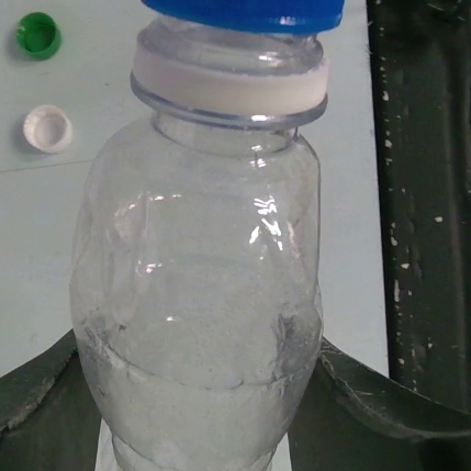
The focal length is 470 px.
In a y-up frame laid over the photo, is the y component of the offset vector from the green cap at pixel (37, 33) toward the white cap at pixel (47, 127) positive or negative?
negative
Does the white cap at pixel (47, 127) come before or after the image centre in a left-to-right scan?
before
